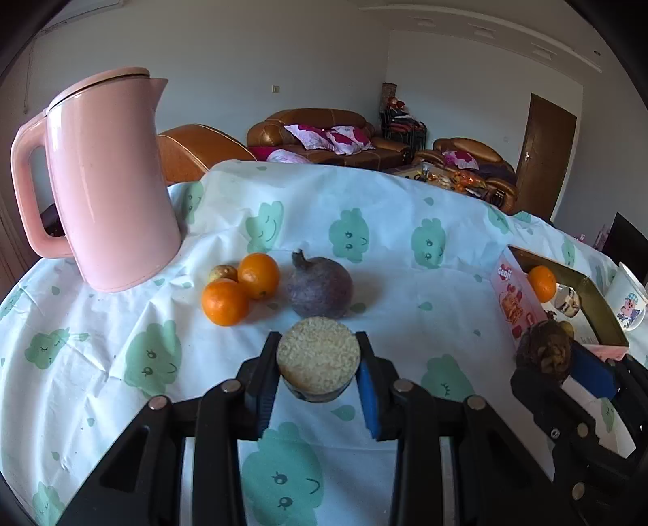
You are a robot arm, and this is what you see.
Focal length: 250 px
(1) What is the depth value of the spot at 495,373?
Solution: 151 mm
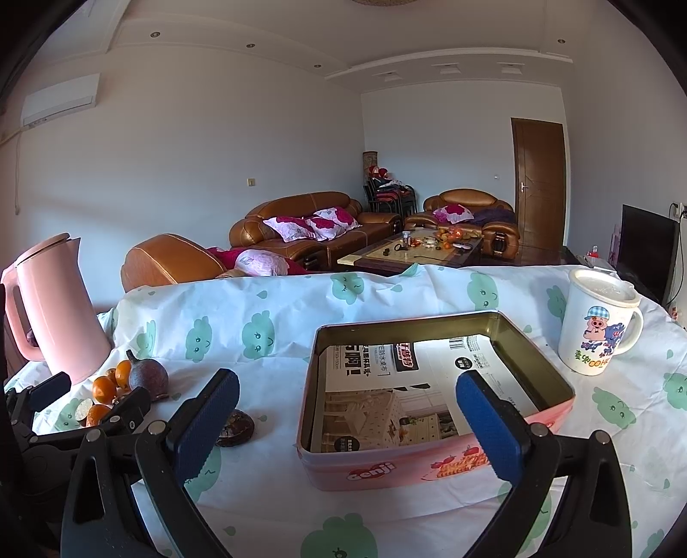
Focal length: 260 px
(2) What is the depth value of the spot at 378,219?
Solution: 3504 mm
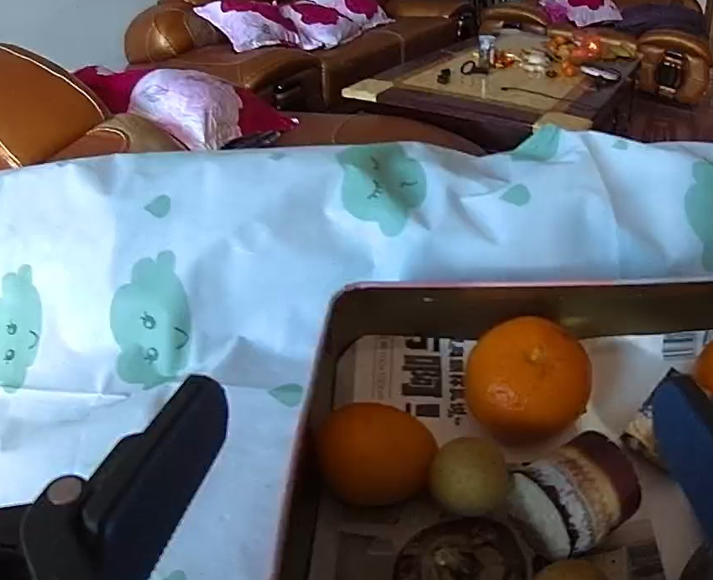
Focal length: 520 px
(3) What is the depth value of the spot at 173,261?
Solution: 228 mm
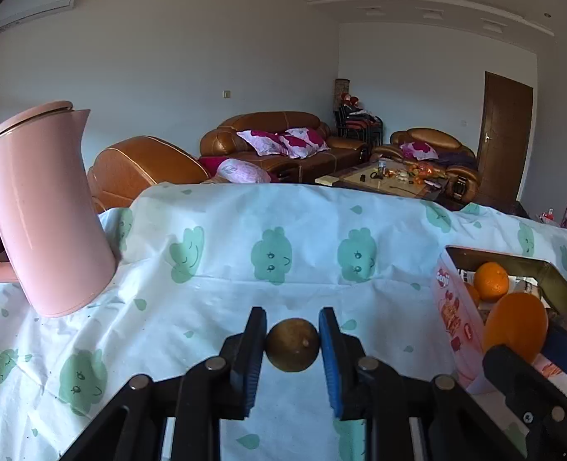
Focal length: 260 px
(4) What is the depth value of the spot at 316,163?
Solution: 2499 mm
